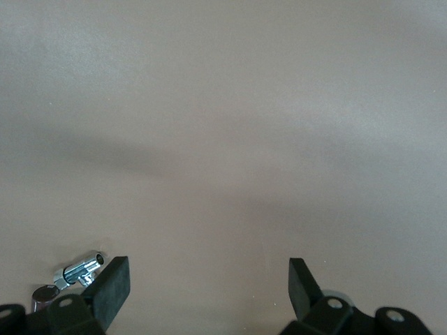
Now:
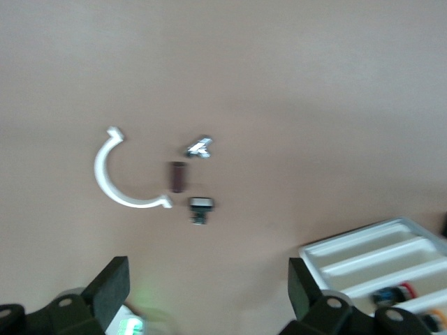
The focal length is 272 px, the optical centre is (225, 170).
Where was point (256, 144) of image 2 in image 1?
[180, 272]
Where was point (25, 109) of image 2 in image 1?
out of view
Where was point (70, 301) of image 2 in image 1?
on the gripper
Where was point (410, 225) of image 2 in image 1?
out of view
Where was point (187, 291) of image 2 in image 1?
out of view
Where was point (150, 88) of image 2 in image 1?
[6, 174]
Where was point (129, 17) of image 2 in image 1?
out of view
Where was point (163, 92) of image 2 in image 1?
[28, 183]
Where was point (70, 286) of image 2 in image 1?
out of view
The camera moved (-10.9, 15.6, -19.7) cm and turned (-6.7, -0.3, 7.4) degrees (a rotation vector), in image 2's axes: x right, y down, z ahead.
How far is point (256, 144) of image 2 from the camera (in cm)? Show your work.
In image 1: (180, 272)
Lens distortion: small
Without the rotation = (180, 272) rotated by (6.7, 0.3, -7.4) degrees = (194, 242)
Parallax in y = 242 − 144 = 98 px
Pixels from centre = 242 − 170 = 72 px
Depth = (focal length × move down − pixels from centre × move ahead) ÷ parallax = (272 × 15.6 − 72 × (-19.7)) ÷ 98 = (4243.2 − (-1418.4)) ÷ 98 = 5661.6 ÷ 98 = 57.8 cm
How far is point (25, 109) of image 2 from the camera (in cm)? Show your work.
In image 1: out of view, so can't triangulate
Depth by eye ≈ 49.7 cm
